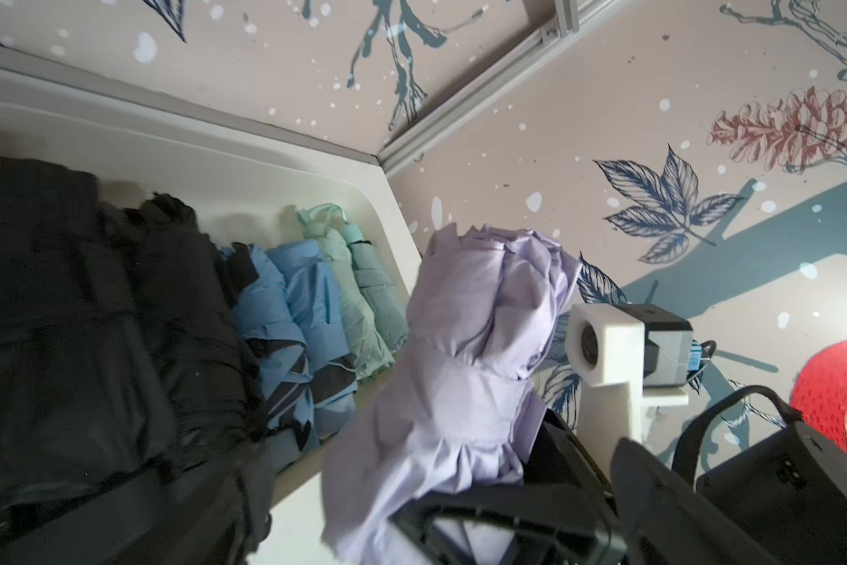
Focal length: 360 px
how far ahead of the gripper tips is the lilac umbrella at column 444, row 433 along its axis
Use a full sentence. Looking down the gripper's axis, the fingertips are behind the lilac umbrella by 0.033 m.
